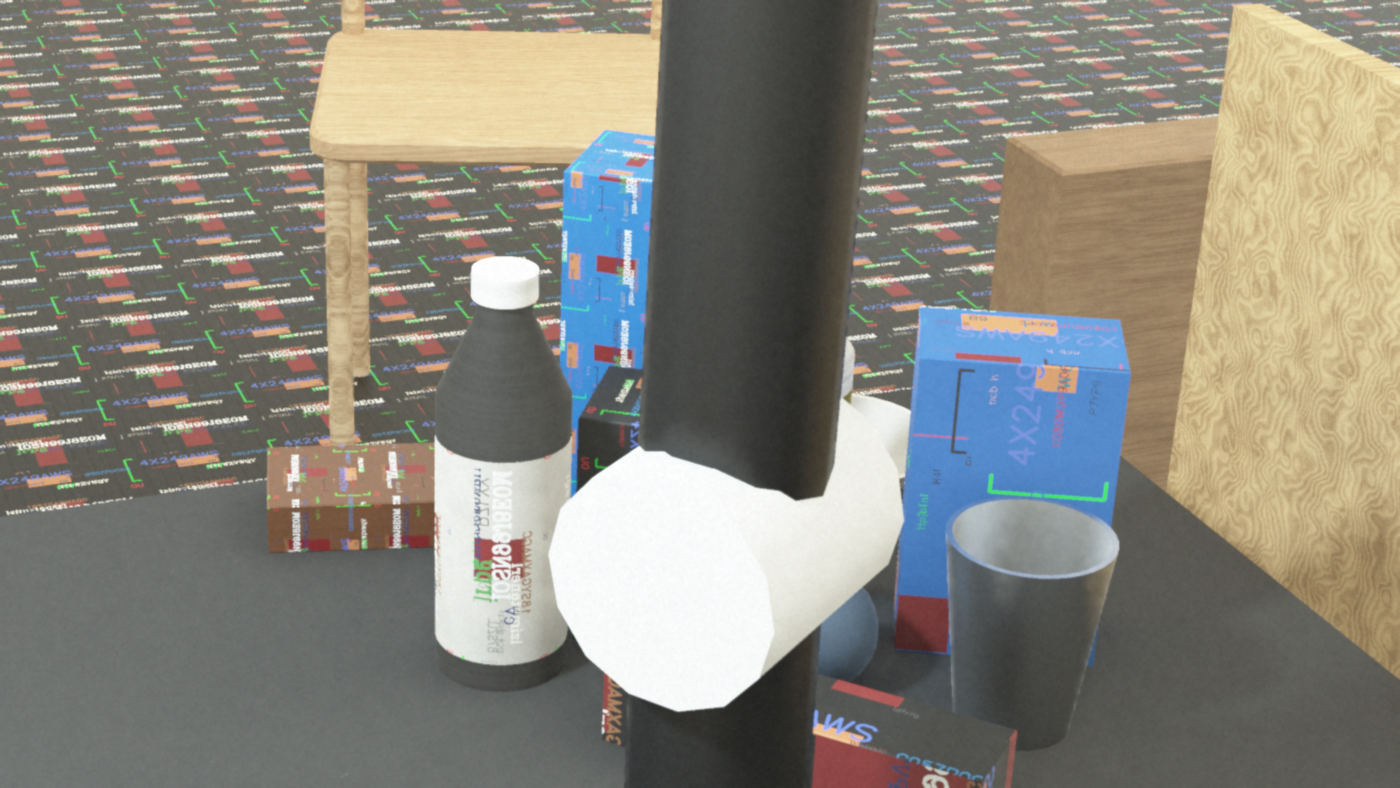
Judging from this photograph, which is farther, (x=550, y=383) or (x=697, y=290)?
(x=550, y=383)

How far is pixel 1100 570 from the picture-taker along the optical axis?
1.08m

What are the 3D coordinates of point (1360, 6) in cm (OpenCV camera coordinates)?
(136.6, -80.2, 504.1)

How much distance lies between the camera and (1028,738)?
111.7 centimetres

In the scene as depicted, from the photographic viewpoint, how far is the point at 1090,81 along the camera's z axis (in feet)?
14.72

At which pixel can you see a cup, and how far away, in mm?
(1022, 616), 1081 mm

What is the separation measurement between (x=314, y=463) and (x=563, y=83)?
1603 millimetres

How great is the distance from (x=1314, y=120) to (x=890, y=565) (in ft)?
1.26

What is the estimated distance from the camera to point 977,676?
1.11 meters

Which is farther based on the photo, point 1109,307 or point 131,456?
point 131,456

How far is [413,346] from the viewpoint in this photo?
3.27 metres

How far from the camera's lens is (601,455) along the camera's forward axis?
114.8 centimetres

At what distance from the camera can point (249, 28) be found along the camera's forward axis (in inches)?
179.51

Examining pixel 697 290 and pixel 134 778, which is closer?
pixel 697 290

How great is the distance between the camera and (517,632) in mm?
1135

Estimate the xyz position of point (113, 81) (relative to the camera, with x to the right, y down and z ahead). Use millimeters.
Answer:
(-1020, -544, 4239)

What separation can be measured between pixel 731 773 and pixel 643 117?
6.246 feet

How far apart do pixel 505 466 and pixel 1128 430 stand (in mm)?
1500
